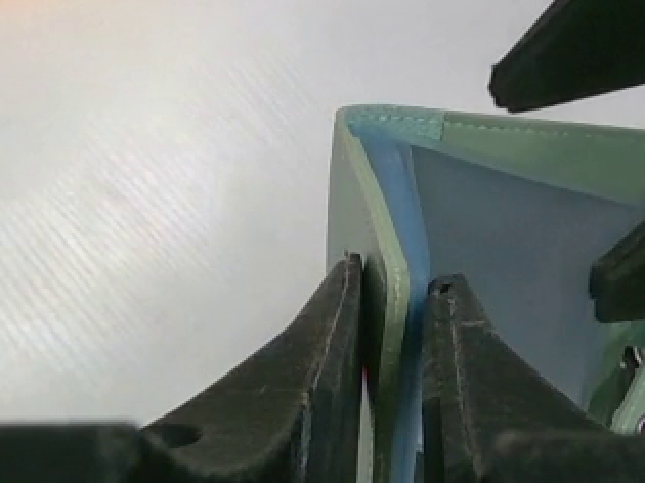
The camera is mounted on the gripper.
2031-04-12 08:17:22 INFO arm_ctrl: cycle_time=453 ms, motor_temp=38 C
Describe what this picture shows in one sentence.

Dark gripper fingers pinch the edge of an open, pale green stitched pouch-like item with a blue-grey inside, over a plain whitish surface, with another dark gripper on the right.

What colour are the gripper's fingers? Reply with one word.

Black

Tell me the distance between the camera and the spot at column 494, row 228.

19.2 centimetres.

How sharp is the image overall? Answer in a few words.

Soft and slightly blurry

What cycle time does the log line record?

453 ms

